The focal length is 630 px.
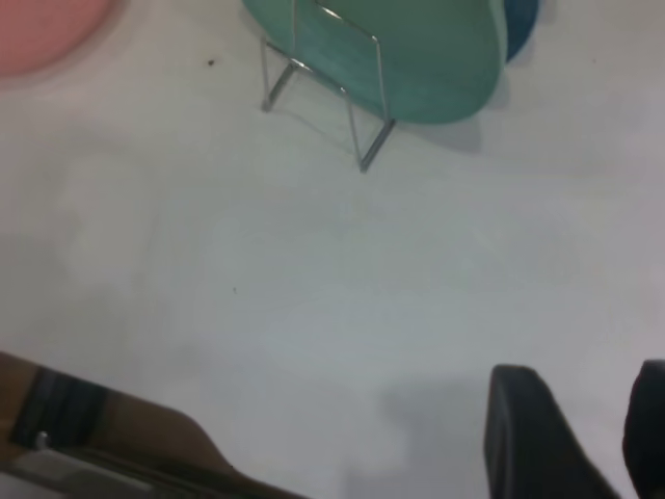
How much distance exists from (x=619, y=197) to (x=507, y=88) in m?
0.109

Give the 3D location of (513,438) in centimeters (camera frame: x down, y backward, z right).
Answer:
(2.8, -9.9, 2.9)

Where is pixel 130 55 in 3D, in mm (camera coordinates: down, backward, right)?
(-150, -478, -148)

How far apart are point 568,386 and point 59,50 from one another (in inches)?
16.98

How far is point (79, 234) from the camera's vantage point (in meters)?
0.449

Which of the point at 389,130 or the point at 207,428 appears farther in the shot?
the point at 389,130

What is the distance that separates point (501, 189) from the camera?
44.1cm

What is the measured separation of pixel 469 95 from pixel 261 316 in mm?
196

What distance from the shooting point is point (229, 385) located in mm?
421

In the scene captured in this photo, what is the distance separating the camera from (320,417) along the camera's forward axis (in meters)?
0.413

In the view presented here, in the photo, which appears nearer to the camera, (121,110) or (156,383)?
(156,383)

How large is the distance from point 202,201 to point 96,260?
0.084 meters

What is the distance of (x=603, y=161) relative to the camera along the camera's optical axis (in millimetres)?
442

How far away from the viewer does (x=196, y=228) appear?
0.446 metres

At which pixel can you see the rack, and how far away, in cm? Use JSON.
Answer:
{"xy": [300, 66], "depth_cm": 45.7}

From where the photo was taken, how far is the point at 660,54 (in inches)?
18.04

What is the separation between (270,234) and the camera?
44.2cm
